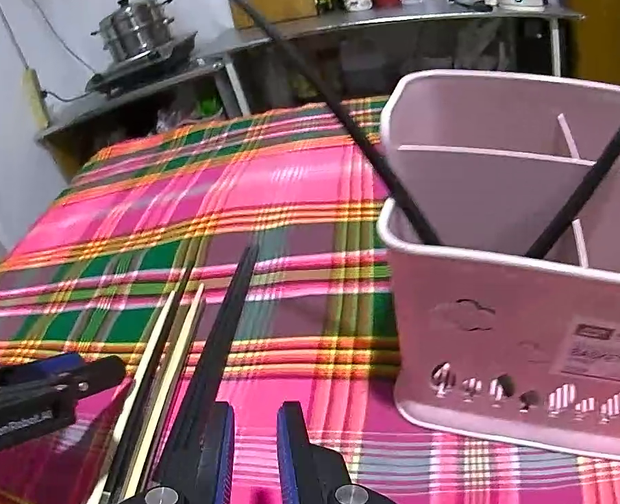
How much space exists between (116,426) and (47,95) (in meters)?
1.522

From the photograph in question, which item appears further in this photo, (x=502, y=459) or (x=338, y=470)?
(x=502, y=459)

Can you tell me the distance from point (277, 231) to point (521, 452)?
24.2 centimetres

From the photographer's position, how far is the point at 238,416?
0.218 meters

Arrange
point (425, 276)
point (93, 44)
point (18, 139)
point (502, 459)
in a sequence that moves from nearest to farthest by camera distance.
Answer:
point (425, 276), point (502, 459), point (18, 139), point (93, 44)

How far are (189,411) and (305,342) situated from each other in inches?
3.17

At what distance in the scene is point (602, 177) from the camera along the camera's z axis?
12.6 centimetres

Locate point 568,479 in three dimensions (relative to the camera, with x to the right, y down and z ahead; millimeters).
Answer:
(126, 98, 149)

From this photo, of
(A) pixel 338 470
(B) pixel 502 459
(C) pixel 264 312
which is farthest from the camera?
(C) pixel 264 312

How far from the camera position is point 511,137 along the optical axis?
180mm

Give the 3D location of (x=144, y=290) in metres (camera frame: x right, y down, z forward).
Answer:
(-0.135, 0.029, 0.327)

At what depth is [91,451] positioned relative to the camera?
0.213m

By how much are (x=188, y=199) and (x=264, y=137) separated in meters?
0.148

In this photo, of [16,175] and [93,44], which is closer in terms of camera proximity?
[16,175]

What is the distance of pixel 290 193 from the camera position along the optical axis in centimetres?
38.0

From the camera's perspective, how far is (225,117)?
1270mm

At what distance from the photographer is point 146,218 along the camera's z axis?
41.8cm

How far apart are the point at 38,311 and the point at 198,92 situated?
1.073 metres

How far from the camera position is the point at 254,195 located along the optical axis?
1.278ft

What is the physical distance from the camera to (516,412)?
16.7cm

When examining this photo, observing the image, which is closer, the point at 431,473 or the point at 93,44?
the point at 431,473

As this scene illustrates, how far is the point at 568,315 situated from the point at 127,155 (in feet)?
2.120

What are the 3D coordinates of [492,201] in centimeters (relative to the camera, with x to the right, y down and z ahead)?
(7.3, -2.2, 15.6)
